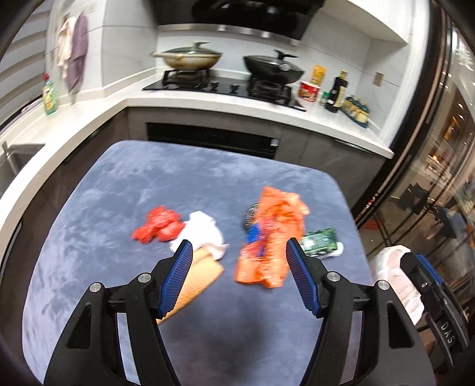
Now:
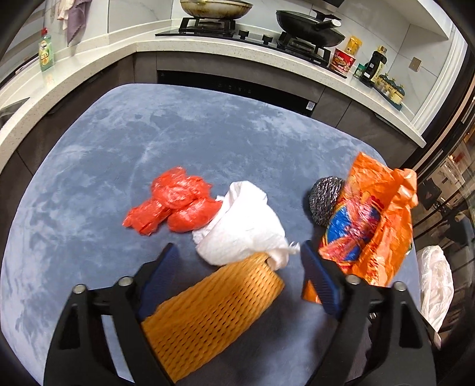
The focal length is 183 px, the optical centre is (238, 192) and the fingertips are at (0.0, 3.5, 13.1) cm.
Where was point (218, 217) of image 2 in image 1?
[184, 232]
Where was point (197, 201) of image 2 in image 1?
[172, 223]
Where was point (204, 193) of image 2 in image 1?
[176, 219]
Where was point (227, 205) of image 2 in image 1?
[189, 225]
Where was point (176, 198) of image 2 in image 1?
[160, 221]
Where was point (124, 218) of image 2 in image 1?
[132, 234]
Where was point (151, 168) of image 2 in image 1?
[146, 206]
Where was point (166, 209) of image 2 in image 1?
[155, 228]
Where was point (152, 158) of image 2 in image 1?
[146, 200]
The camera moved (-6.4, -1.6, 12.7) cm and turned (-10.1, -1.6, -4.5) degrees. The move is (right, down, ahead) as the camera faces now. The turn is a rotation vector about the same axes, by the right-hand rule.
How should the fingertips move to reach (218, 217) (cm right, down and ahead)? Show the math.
In image 1: (184, 232)
Lens distortion: too large to triangulate
Depth ≈ 16.6 cm
Right of the camera = (x - centre x) × depth / focal length = (218 - 238) × 16.6 / 183 = -1.8 cm
Down from the camera = (y - centre y) × depth / focal length = (217 - 192) × 16.6 / 183 = 2.3 cm
From the fingertips = (right, down, depth) - fingertips = (-1.8, 2.3, 16.6) - (0.0, 3.5, 13.1) = (-1.8, -1.2, 3.5) cm
Would closing now pinch that exact spot? no
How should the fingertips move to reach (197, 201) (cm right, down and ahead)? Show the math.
In image 1: (172, 223)
Lens distortion: too large to triangulate
Depth ≈ 15.1 cm
Right of the camera = (x - centre x) × depth / focal length = (197 - 238) × 15.1 / 183 = -3.4 cm
Down from the camera = (y - centre y) × depth / focal length = (201 - 192) × 15.1 / 183 = 0.7 cm
From the fingertips = (right, down, depth) - fingertips = (-3.4, 0.7, 15.1) - (0.0, 3.5, 13.1) = (-3.4, -2.8, 2.0) cm
Would closing now pinch that exact spot? no
